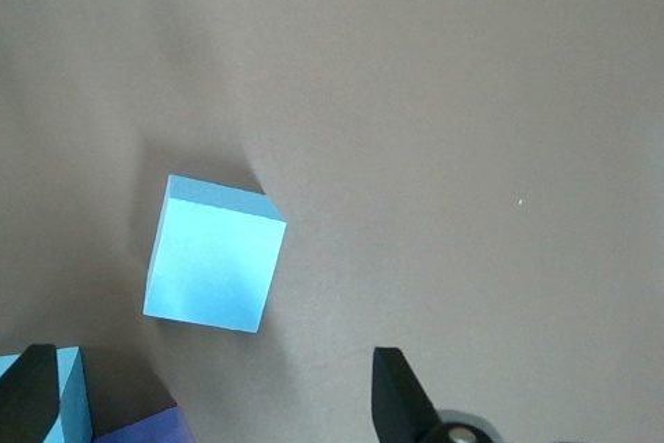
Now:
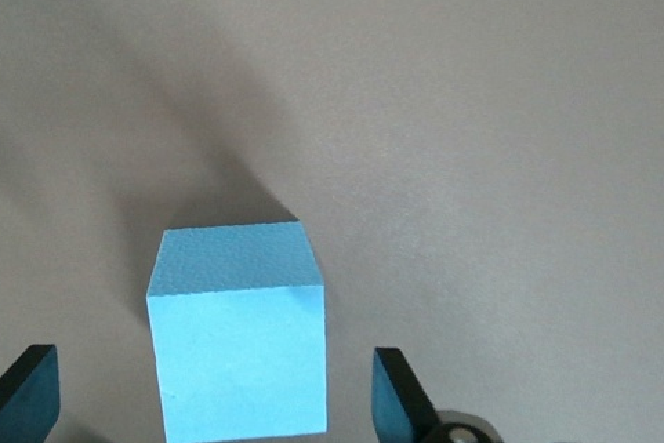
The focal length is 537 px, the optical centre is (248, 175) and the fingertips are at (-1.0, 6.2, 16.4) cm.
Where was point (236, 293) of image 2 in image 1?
[229, 212]
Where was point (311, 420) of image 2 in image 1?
[249, 322]
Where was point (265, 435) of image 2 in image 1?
[215, 325]
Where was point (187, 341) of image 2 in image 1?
[184, 238]
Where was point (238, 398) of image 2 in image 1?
[206, 291]
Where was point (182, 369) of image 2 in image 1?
[175, 257]
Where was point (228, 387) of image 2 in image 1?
[202, 281]
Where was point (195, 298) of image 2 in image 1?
[201, 208]
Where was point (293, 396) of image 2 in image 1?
[244, 301]
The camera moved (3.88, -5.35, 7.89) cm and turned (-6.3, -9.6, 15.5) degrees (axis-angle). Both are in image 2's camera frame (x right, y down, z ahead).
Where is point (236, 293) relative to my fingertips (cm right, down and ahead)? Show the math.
Same point in image 1: (229, 212)
Lens distortion: small
With the camera's turn undone = (229, 212) rotated by (6.3, 9.6, -15.5) degrees = (321, 145)
Parallax in y = 145 - 293 = -148 px
Pixels from centre = 145 - 175 = -30 px
Depth = (focal length × move down - pixels from centre × move ahead) / parallax = (537 × (-5.35) - (-30) × 7.89) / (-148) = (-2872.95 - (-236.7)) / (-148) = -2636.25 / (-148) = 17.8 cm
Right of the camera = (x - centre x) × depth / focal length = (236 - 248) × 17.8 / 537 = -0.4 cm
Down from the camera = (y - centre y) × depth / focal length = (293 - 175) × 17.8 / 537 = 3.9 cm
Offset = (right, down, depth) - fingertips = (-0.4, 3.9, 17.8) - (-1.0, 6.2, 16.4) = (0.6, -2.3, 1.4) cm
Between the fingers? no
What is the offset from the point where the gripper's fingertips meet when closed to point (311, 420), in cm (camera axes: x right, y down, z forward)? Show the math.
Same point in image 1: (249, 322)
Lens distortion: small
With the camera's turn undone = (249, 322) rotated by (6.3, 9.6, -15.5) degrees = (369, 245)
Parallax in y = 245 - 420 = -175 px
Pixels from centre = 245 - 175 = 70 px
Depth = (focal length × move down - pixels from centre × move ahead) / parallax = (537 × (-5.35) - 70 × 7.89) / (-175) = (-2872.95 - 552.3) / (-175) = -3425.25 / (-175) = 19.6 cm
Right of the camera = (x - centre x) × depth / focal length = (311 - 248) × 19.6 / 537 = 2.3 cm
Down from the camera = (y - centre y) × depth / focal length = (420 - 175) × 19.6 / 537 = 8.9 cm
Offset = (right, down, depth) - fingertips = (2.3, 8.9, 19.6) - (-1.0, 6.2, 16.4) = (3.3, 2.7, 3.2) cm
Between the fingers? no
